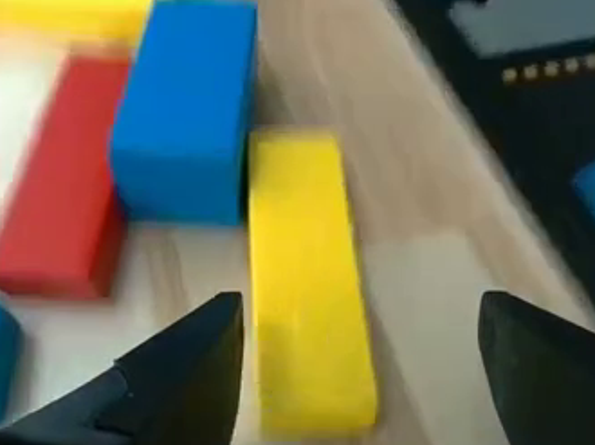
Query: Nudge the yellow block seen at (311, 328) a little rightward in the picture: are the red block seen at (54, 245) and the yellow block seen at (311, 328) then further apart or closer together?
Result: further apart
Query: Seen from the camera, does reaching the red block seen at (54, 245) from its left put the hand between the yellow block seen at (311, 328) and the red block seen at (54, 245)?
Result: no
